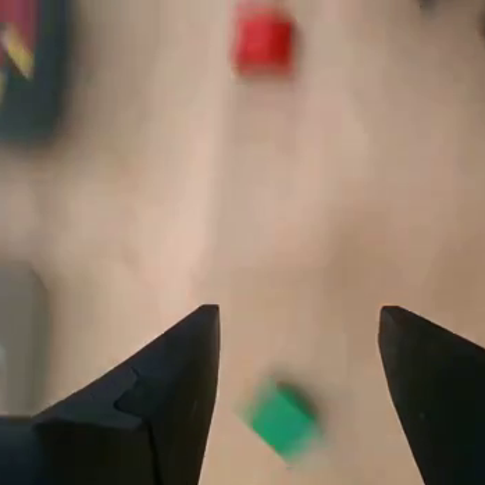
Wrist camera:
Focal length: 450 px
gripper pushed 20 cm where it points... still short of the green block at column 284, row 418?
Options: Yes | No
No
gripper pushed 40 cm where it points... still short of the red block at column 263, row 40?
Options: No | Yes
No
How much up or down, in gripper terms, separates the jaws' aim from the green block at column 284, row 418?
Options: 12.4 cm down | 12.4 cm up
12.4 cm down
